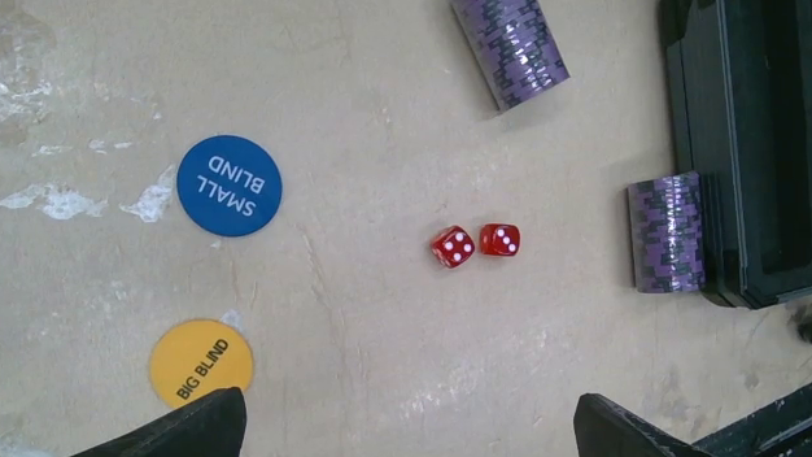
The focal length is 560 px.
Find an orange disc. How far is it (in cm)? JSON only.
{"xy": [200, 362], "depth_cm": 27.6}
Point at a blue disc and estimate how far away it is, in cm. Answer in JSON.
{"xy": [228, 186], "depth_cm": 27.2}
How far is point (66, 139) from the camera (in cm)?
25.1
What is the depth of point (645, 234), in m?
0.332
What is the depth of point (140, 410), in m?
0.272
